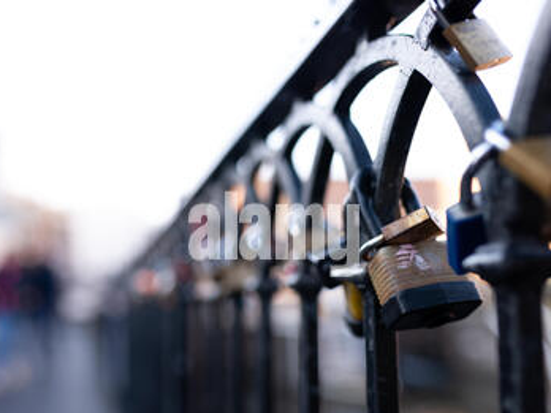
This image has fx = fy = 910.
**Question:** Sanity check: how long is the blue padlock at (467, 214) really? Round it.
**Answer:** Around 6 cm, longest side.

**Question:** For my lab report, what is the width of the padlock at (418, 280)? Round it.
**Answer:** About 6 cm.

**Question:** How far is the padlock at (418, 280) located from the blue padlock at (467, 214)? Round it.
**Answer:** Straight line: 6 cm.

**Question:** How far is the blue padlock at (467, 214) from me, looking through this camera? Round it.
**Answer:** Depth: 41 cm.

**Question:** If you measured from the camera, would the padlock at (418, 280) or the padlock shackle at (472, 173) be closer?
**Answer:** The padlock shackle is nearer.

